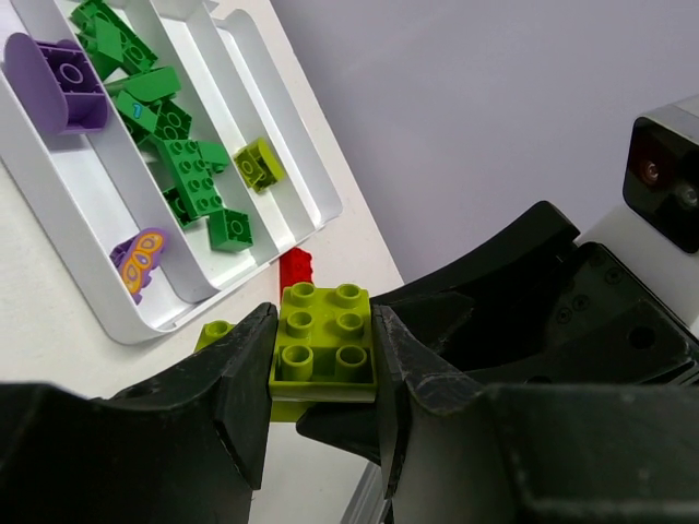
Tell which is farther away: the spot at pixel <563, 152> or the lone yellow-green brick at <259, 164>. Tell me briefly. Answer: The spot at pixel <563, 152> is the more distant one.
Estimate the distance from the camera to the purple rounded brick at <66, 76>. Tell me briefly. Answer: Close to 279 millimeters.
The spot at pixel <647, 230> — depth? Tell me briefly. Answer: The camera is 163 millimeters from the spot at pixel <647, 230>.
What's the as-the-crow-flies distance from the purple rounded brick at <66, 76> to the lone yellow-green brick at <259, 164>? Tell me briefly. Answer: About 191 millimeters, straight-line.
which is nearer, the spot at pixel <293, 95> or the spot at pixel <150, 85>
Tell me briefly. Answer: Looks like the spot at pixel <150, 85>.
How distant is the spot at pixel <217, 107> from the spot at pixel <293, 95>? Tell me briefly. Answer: It comes to 180 millimeters.
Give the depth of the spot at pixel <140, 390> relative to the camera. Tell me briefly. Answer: Somewhere near 76 millimeters.
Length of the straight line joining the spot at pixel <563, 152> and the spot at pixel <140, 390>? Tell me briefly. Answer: My estimate is 679 millimeters.
